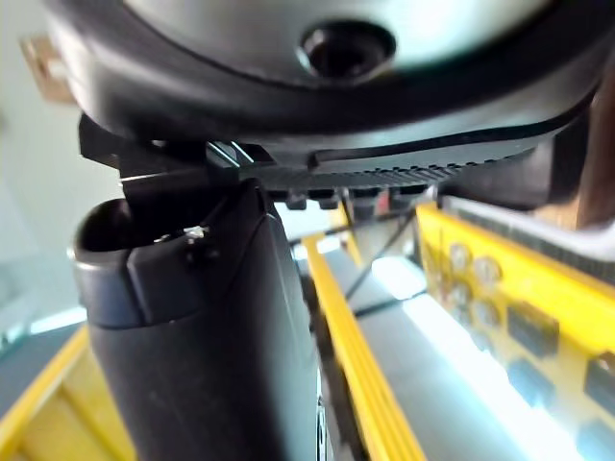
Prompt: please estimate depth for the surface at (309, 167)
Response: 8 centimetres.

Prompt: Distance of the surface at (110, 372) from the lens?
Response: 5 centimetres.

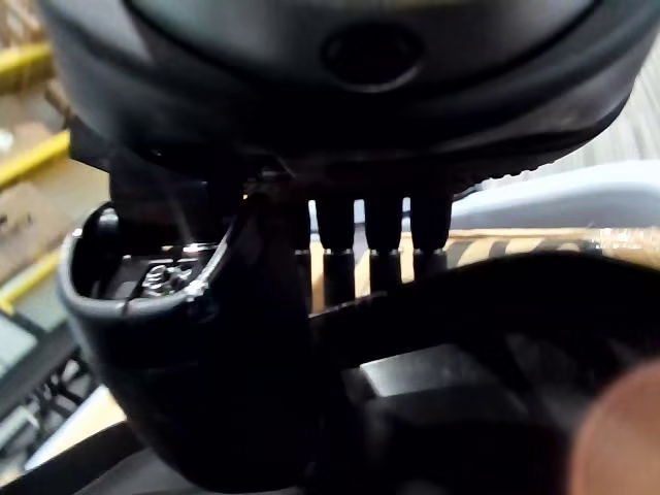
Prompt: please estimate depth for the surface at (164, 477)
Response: 11 centimetres.

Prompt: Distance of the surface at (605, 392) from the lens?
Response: 9 centimetres.

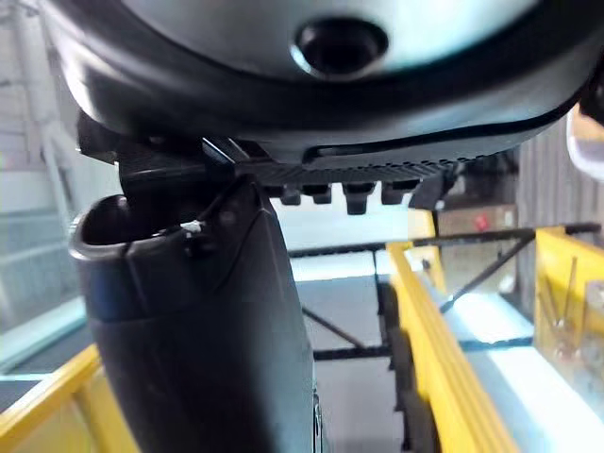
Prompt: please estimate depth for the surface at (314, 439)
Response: 9 centimetres.

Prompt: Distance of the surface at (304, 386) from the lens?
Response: 8 centimetres.

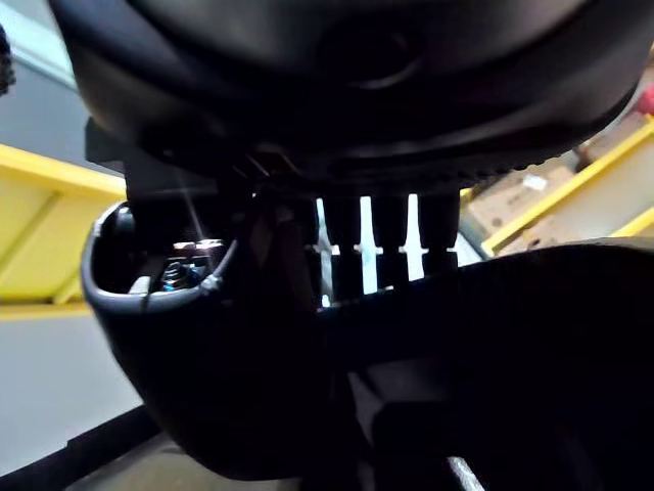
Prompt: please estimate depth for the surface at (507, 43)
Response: 4 centimetres.

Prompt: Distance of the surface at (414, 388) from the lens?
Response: 9 centimetres.

